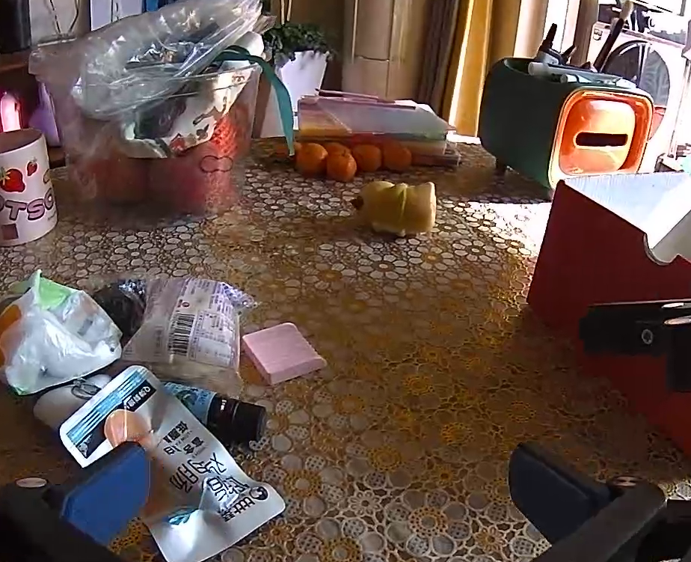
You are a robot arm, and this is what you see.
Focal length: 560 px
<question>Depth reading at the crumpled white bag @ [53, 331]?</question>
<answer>27.8 cm</answer>
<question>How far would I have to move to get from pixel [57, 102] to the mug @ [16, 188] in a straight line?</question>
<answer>8.8 cm</answer>
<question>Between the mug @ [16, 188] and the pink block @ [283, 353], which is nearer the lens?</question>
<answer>the pink block</answer>
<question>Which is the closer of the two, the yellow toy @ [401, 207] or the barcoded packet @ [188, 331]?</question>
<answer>the barcoded packet</answer>
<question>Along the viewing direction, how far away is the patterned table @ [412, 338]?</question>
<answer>39.2 cm</answer>
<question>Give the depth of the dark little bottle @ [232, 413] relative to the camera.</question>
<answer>29.0 cm</answer>
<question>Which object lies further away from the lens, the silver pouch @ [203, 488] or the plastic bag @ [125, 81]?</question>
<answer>the plastic bag</answer>
